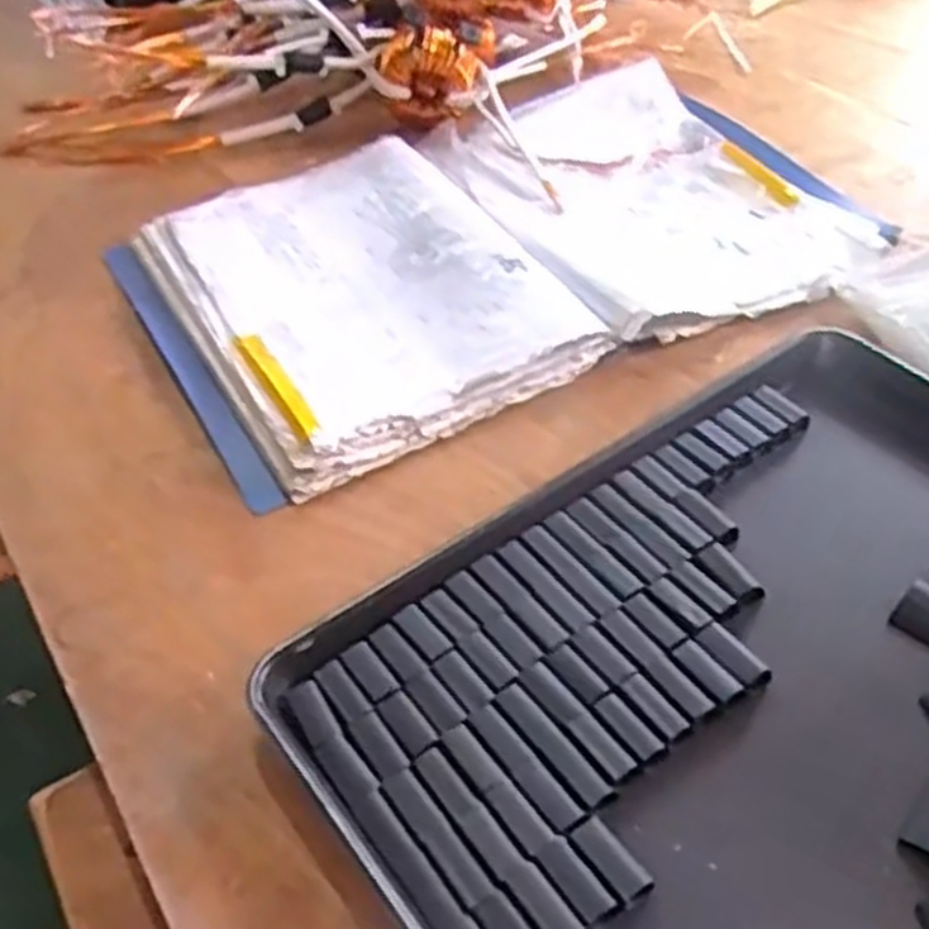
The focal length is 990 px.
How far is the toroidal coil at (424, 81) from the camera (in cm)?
81.1
